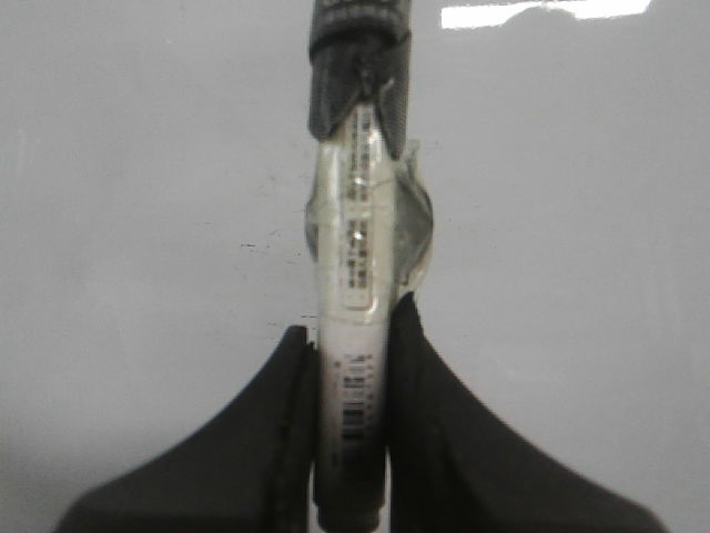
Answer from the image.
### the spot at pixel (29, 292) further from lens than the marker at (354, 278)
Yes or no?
Yes.

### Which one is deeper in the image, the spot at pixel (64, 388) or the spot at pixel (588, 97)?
The spot at pixel (64, 388).

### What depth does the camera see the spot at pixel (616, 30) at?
24.3 centimetres.

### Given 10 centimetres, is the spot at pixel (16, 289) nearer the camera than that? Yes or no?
No.

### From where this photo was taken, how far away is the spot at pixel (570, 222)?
27.4 centimetres.

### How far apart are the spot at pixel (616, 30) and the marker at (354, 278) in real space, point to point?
20.7 centimetres.

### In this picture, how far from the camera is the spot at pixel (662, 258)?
27.8 centimetres.

